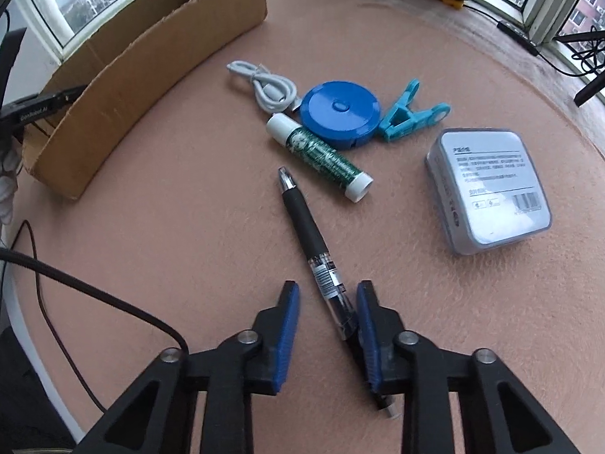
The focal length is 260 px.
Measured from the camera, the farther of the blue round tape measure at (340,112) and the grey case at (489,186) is the blue round tape measure.
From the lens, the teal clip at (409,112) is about 14 centimetres away.
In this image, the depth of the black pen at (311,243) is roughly 13 centimetres.
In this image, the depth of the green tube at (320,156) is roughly 13 centimetres.
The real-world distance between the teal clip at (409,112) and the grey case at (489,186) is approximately 7 centimetres.
